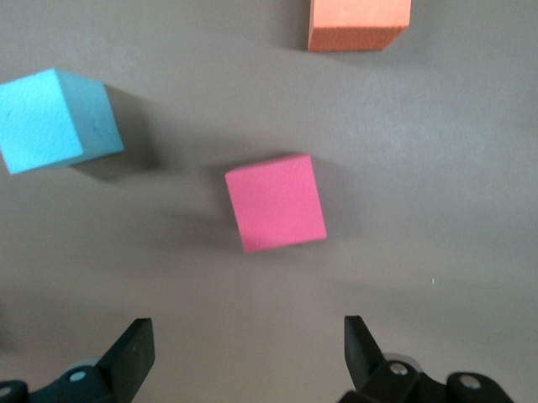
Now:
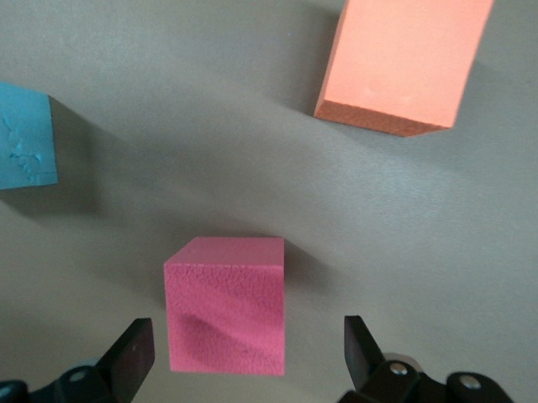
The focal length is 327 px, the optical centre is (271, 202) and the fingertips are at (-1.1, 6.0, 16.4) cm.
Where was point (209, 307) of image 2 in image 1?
[263, 200]
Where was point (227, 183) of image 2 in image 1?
[253, 119]
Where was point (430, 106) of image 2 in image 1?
[390, 11]
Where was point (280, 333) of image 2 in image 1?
[317, 206]
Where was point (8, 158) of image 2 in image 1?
[93, 131]
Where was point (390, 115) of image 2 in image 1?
[363, 27]
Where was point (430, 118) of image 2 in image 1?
[393, 22]
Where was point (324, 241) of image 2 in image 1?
[338, 148]
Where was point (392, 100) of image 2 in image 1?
[362, 15]
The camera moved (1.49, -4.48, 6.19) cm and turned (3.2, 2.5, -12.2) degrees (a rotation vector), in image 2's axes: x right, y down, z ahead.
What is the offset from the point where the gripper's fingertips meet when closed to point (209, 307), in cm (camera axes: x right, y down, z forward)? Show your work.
In image 1: (263, 200)
Lens distortion: small
With the camera's turn undone = (263, 200) rotated by (-3.2, -2.5, 12.2) degrees = (247, 215)
Parallax in y = 215 - 307 = -92 px
Pixels from centre = 215 - 202 = 13 px
Depth = (focal length * move down - pixels from centre * move ahead) / parallax = (327 * (-4.48) - 13 * 6.19) / (-92) = (-1464.96 - 80.47) / (-92) = -1545.43 / (-92) = 16.8 cm
Right of the camera = (x - centre x) * depth / focal length = (209 - 271) * 16.8 / 327 = -3.2 cm
Down from the camera = (y - centre y) * depth / focal length = (307 - 202) * 16.8 / 327 = 5.4 cm
Offset = (right, down, depth) - fingertips = (-3.2, 5.4, 16.8) - (-1.1, 6.0, 16.4) = (-2.1, -0.6, 0.4) cm
Would closing now pinch that exact spot? maybe
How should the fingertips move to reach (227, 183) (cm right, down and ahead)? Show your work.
In image 1: (253, 119)
Lens distortion: small
With the camera's turn undone = (253, 119) rotated by (-3.2, -2.5, 12.2) degrees = (255, 134)
Parallax in y = 134 - 183 = -49 px
Pixels from centre = 134 - 202 = -68 px
Depth = (focal length * move down - pixels from centre * move ahead) / parallax = (327 * (-4.48) - (-68) * 6.19) / (-49) = (-1464.96 - (-420.92)) / (-49) = -1044.04 / (-49) = 21.3 cm
Right of the camera = (x - centre x) * depth / focal length = (227 - 271) * 21.3 / 327 = -2.9 cm
Down from the camera = (y - centre y) * depth / focal length = (183 - 202) * 21.3 / 327 = -1.2 cm
Offset = (right, down, depth) - fingertips = (-2.9, -1.2, 21.3) - (-1.1, 6.0, 16.4) = (-1.8, -7.2, 4.9) cm
Would closing now pinch that exact spot? no
